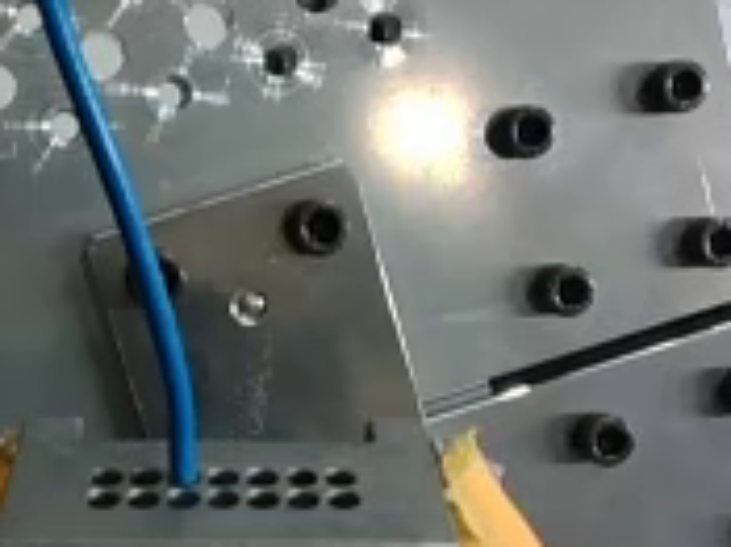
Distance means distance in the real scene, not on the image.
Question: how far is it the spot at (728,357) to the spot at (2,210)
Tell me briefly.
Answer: Estimated: 14.0 cm.

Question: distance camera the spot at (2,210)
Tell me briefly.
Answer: 21.5 cm or so.

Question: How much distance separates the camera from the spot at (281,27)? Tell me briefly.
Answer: About 22.5 cm.

